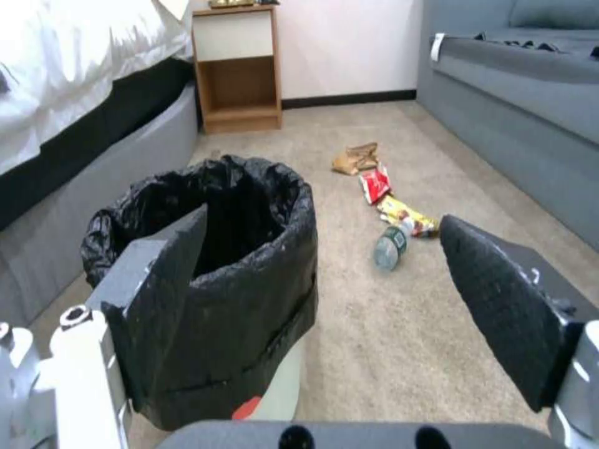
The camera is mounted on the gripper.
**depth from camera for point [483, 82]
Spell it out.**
one hundred ten centimetres

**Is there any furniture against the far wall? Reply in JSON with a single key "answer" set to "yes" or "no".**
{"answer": "yes"}

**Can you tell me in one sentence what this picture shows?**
A robot gripper's view of a bedroom shows a bin with a black liner, some litter including a plastic bottle and wrappers on a beige carpet, and a bed, a small nightstand and a grey sofa around it.

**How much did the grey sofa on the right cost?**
Can't tell from the photo.

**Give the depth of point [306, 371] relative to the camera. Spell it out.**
fifty-four centimetres

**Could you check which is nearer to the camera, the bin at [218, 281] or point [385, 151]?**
the bin at [218, 281]

